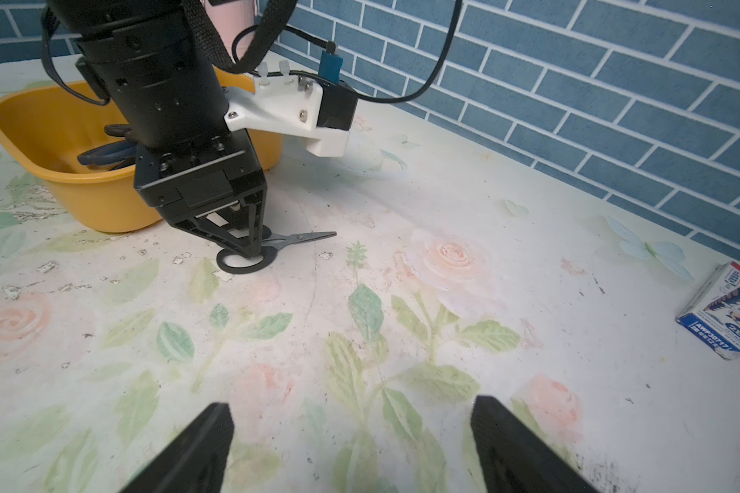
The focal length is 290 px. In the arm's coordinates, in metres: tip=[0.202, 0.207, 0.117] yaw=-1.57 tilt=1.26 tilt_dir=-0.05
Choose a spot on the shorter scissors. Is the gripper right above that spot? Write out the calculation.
Shorter scissors: pixel (276, 241)
Spot straight below the gripper: (318, 478)
Gap right in the image ≈ -0.055 m
Gap up in the image ≈ 0.174 m
Image right, in the arm's axes = (cos(yaw), sin(yaw)) = (cos(-1.57), sin(-1.57)) = (0.001, -1.000)
Image up, in the arm's axes = (-sin(yaw), cos(yaw)) = (1.000, 0.001)
Move = gap right · image right + gap up · image up = -0.055 · (0.001, -1.000) + 0.174 · (1.000, 0.001) = (0.174, 0.055) m
New position = tip + move = (0.202, 0.207) + (0.174, 0.055) = (0.376, 0.262) m
Distance to move = √(0.174² + 0.055²) = 0.182 m
Lined up (within 0.02 m)? 0.182 ≥ 0.02, so no
